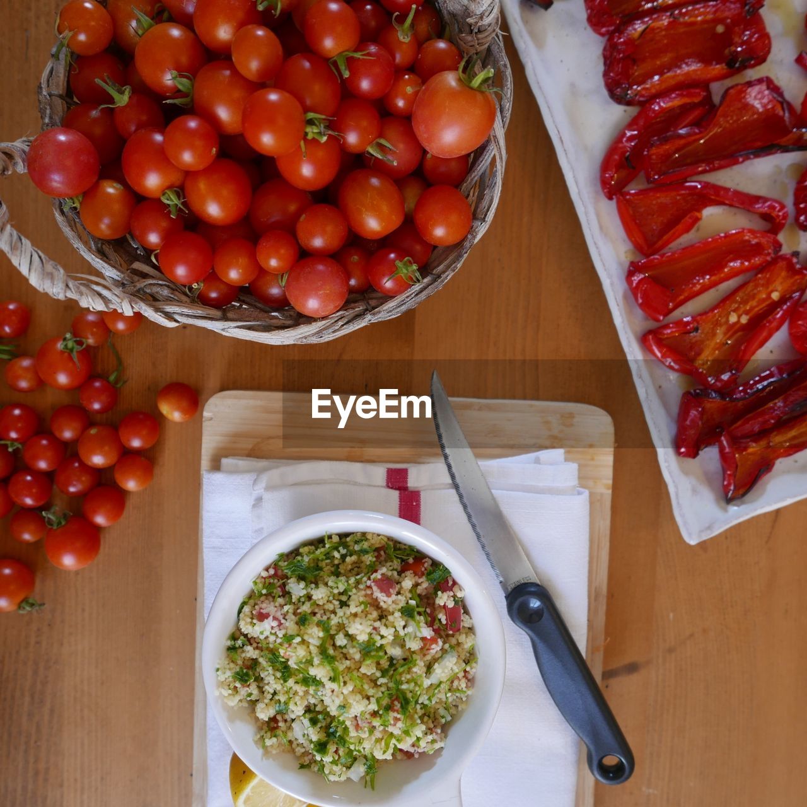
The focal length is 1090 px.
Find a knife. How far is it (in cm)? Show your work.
Position in the image: (532, 604)
Edges: (432, 374), (622, 781)
Apparent span = √((622 - 432)² + (781 - 374)²) = 449 px
Actual span ≈ 22.9 cm
Distance from the camera = focal length × actual span / apparent span = 1090 × 22.9 / 449 = 55.6 cm
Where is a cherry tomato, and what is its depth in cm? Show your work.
Position in the image: (452, 115)
Edges: (423, 45), (468, 152)
Apparent span = √((468 - 423)² + (152 - 45)²) = 116 px
Actual span ≈ 5.1 cm
Distance from the camera = focal length × actual span / apparent span = 1090 × 5.1 / 116 = 47.9 cm
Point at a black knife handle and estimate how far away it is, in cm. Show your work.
Position in the image: (571, 683)
Edges: (521, 584), (623, 781)
Apparent span = √((623 - 521)² + (781 - 584)²) = 222 px
Actual span ≈ 11.2 cm
Distance from the camera = focal length × actual span / apparent span = 1090 × 11.2 / 222 = 55.0 cm
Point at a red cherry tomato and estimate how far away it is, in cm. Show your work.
Position in the image: (62, 162)
Edges: (31, 145), (94, 180)
Apparent span = √((94 - 31)² + (180 - 145)²) = 72 px
Actual span ≈ 3.2 cm
Distance from the camera = focal length × actual span / apparent span = 1090 × 3.2 / 72 = 48.4 cm
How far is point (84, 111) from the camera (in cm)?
50.5
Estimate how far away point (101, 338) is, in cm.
59.3
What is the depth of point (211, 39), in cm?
48.7
